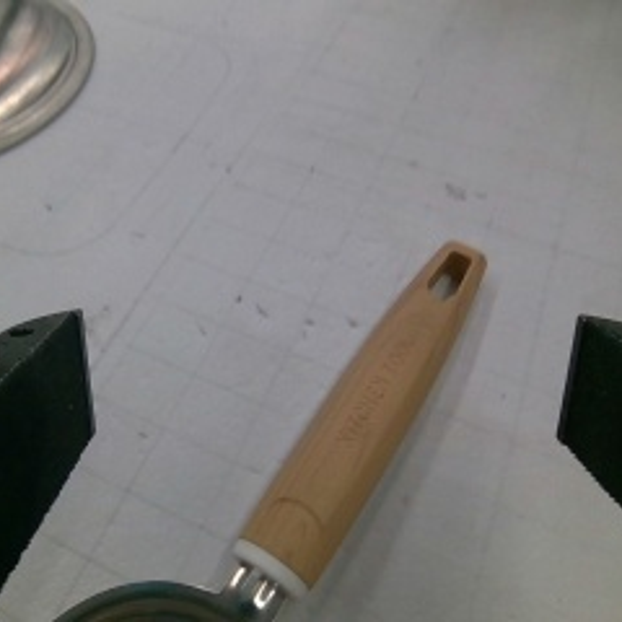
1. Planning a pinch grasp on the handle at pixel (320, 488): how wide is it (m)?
Approximately 0.02 m.
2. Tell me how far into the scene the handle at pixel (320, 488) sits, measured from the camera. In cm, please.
The camera is 14 cm from the handle at pixel (320, 488).
